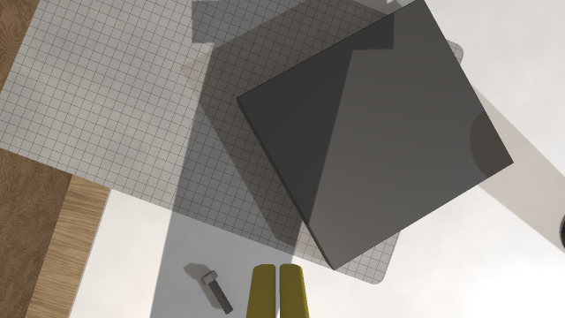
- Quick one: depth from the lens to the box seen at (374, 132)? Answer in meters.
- 0.347 m
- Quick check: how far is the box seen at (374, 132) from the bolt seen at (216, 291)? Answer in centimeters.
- 18.8 cm
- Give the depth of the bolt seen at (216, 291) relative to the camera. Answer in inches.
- 14.0 in
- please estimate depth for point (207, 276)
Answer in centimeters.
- 35.3 cm
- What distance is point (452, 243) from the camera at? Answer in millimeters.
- 385 mm
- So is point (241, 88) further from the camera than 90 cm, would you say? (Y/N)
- N
